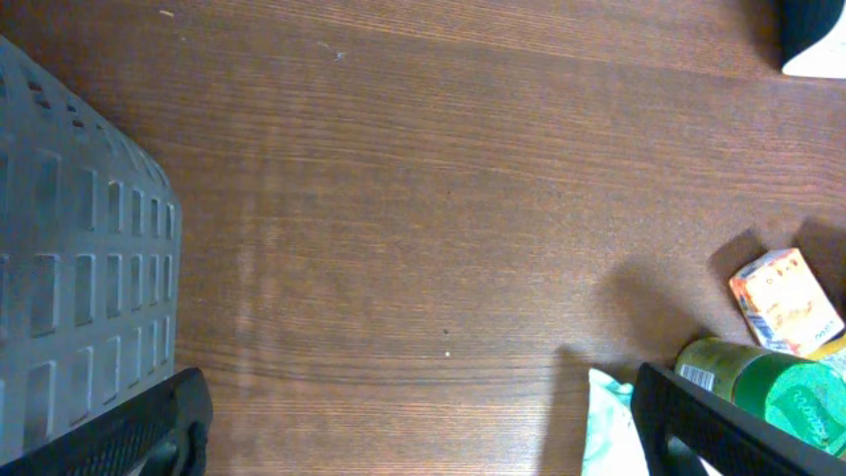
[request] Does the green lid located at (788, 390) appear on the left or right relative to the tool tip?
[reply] right
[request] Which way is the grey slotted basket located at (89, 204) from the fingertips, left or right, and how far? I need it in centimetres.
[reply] 14.0 centimetres to the left
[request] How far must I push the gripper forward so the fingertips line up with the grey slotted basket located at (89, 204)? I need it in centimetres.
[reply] 9.5 centimetres
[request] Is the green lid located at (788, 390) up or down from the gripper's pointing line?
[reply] down
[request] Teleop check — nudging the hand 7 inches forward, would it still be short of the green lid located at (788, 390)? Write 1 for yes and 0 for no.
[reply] 0
